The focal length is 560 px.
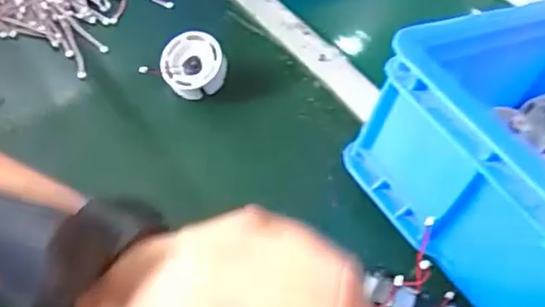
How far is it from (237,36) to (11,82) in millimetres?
229

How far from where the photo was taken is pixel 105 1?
0.573 metres

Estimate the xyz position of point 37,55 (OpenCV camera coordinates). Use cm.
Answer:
(-22.2, -9.3, 50.9)

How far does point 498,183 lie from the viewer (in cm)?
34.3

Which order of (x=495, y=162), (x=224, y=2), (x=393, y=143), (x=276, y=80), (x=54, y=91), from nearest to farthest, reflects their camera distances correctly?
(x=495, y=162)
(x=393, y=143)
(x=54, y=91)
(x=276, y=80)
(x=224, y=2)

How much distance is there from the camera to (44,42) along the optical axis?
518mm

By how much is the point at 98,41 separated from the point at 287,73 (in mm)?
187

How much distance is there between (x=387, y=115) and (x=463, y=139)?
0.212 feet

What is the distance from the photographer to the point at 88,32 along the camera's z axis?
540 mm

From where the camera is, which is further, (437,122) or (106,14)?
(106,14)

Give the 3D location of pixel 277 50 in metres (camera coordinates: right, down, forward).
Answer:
(0.004, -0.105, 0.573)

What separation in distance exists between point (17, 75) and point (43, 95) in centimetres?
3.2

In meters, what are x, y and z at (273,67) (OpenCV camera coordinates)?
(0.000, -0.084, 0.549)

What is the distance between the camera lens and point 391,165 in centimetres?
42.5

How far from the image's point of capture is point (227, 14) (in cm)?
60.4

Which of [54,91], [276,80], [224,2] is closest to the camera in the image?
[54,91]

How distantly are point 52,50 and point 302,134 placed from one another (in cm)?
24.9

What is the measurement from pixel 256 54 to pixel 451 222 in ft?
0.866

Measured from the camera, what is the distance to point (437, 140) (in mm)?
376

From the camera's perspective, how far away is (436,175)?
1.278 feet

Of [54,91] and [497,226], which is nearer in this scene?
[497,226]

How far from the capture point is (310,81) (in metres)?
0.538

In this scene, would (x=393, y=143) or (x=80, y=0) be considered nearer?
(x=393, y=143)
